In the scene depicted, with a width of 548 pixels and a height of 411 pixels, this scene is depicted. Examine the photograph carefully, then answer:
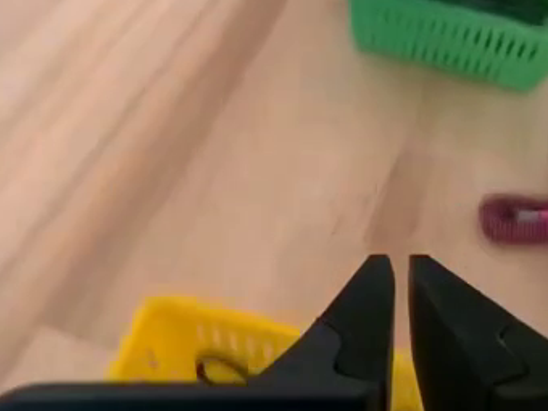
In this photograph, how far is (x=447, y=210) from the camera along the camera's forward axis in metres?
0.28

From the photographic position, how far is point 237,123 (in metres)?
0.32

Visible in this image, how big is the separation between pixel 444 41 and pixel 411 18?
2.6 centimetres

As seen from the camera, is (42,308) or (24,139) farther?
(24,139)

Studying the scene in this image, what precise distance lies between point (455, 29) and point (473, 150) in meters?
0.07

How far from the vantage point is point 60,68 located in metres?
0.35

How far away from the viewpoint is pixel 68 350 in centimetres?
25.4

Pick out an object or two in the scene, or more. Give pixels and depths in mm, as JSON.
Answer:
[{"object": "green basket", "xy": [481, 15], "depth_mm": 287}]

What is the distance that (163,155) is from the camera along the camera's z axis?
309mm

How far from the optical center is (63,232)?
286mm

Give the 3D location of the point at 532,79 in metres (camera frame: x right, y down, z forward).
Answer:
(0.166, -0.081, 0.313)

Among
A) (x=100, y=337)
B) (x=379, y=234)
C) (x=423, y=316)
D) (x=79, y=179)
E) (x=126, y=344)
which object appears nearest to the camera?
(x=423, y=316)

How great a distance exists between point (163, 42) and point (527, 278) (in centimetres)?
27.1

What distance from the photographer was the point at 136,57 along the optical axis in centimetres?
35.0

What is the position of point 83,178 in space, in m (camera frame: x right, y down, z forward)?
(-0.102, -0.015, 0.303)

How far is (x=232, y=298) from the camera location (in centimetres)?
26.3

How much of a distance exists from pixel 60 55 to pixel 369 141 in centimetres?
20.4

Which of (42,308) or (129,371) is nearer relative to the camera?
(129,371)
